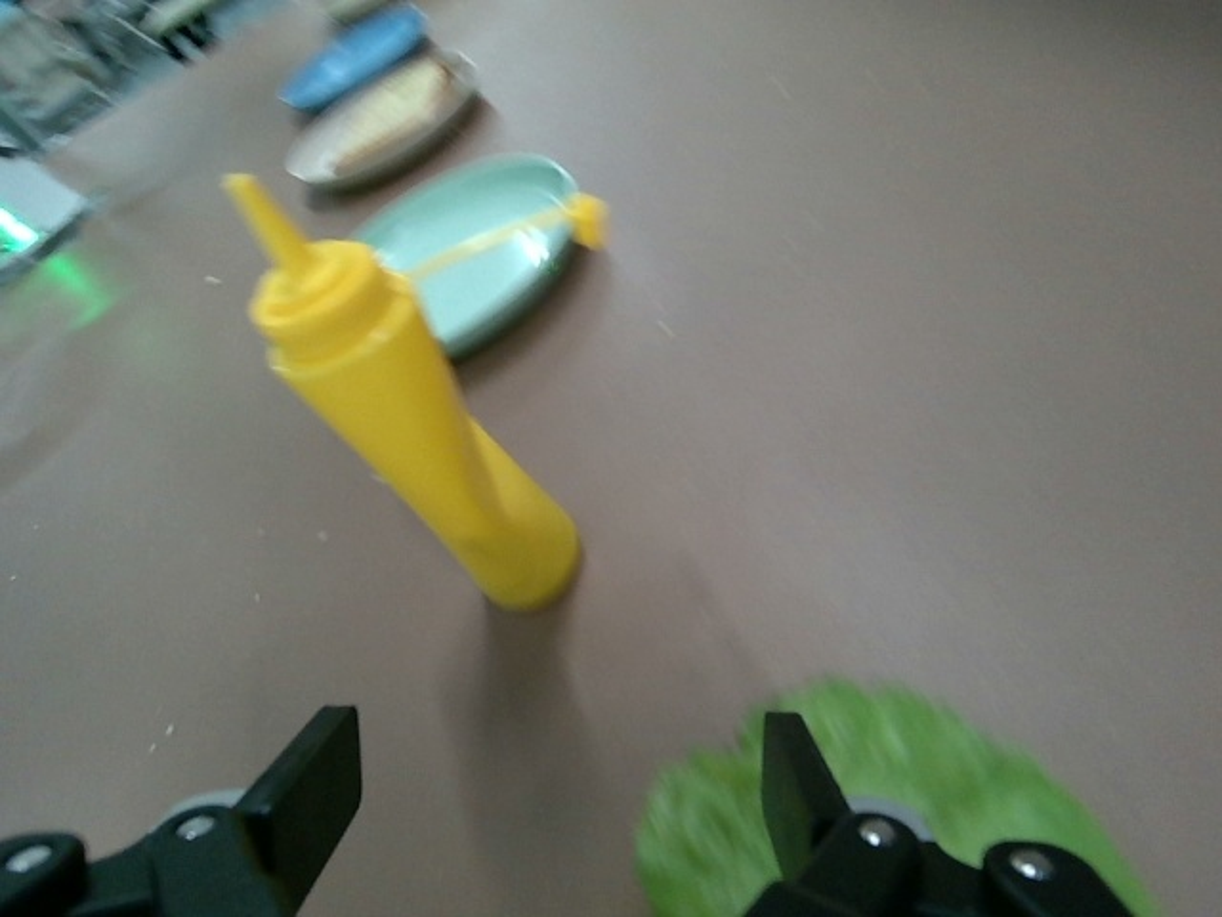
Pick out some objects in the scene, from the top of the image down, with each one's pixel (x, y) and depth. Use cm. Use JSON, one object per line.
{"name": "blue plate", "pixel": [365, 50], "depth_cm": 91.1}
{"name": "white oval plate", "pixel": [319, 159], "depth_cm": 70.9}
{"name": "blue plate", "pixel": [466, 304], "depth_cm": 44.5}
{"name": "yellow squeeze bottle", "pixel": [350, 333], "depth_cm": 19.9}
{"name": "green fuzzy object", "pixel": [703, 849], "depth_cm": 19.2}

